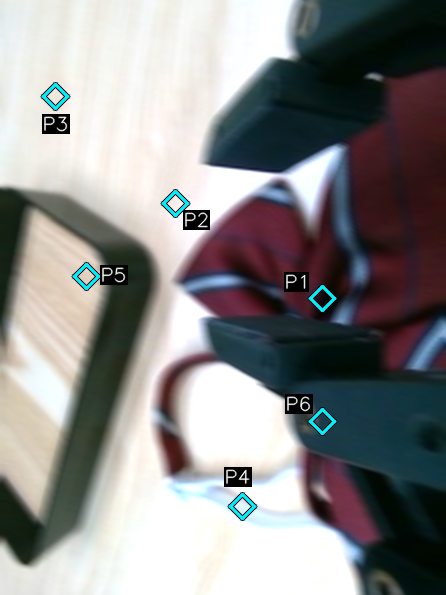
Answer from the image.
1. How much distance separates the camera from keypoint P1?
approximately 13.8 cm
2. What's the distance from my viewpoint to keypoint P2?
approximately 17.9 cm
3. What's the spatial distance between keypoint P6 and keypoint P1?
approximately 7.7 cm
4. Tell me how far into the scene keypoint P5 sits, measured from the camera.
approximately 20.4 cm
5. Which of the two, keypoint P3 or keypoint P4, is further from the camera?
keypoint P3
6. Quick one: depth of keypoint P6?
approximately 6.5 cm
